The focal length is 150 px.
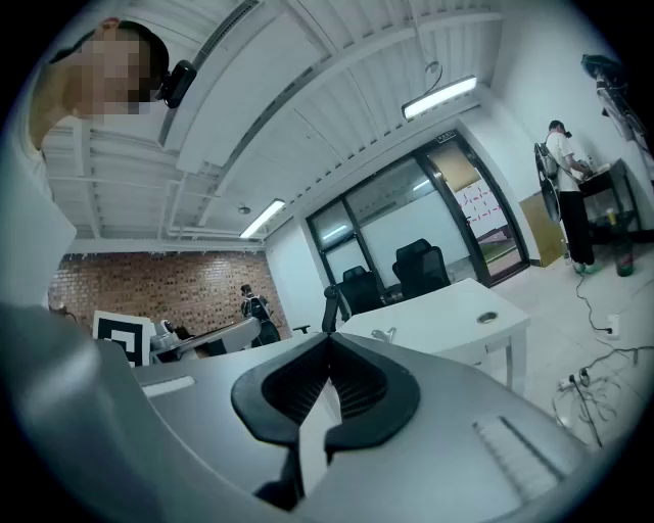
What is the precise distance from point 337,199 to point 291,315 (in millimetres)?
2650

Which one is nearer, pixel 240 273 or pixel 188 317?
pixel 188 317

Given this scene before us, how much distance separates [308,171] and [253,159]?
3.015 ft

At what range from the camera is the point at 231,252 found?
295.9 cm

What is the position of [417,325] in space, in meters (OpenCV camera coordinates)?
(0.332, 0.243, 0.502)

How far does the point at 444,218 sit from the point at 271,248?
352.7 centimetres

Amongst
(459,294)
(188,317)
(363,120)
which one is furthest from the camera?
(188,317)

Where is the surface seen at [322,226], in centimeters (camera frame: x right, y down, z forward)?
(-11.9, -70.8, 319.2)

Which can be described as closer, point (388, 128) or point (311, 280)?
point (388, 128)

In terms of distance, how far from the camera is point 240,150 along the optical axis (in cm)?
136.5

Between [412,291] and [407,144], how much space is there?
7.718ft

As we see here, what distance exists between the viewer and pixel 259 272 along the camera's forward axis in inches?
131.28

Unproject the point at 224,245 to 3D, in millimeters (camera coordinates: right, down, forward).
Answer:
(-2090, -288, 2765)

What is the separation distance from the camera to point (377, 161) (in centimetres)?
230.2

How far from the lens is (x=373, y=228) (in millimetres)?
2654

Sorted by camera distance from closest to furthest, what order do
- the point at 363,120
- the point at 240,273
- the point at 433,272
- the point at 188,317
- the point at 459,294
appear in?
the point at 459,294 < the point at 433,272 < the point at 363,120 < the point at 188,317 < the point at 240,273

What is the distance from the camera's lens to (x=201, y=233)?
227.2cm

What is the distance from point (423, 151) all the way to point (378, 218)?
4.774 feet

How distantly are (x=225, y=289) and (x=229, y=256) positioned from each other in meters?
0.71

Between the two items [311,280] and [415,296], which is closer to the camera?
[415,296]

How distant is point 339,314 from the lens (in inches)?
114.98

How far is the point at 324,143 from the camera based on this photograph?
1899 millimetres

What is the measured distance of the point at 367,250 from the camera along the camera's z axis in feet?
8.81
